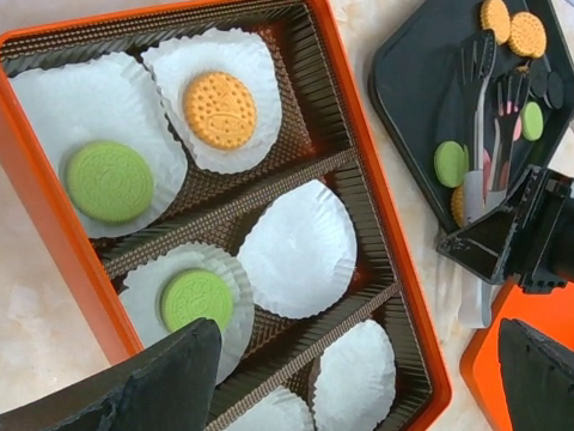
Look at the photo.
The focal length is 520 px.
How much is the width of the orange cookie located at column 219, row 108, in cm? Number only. 4.7
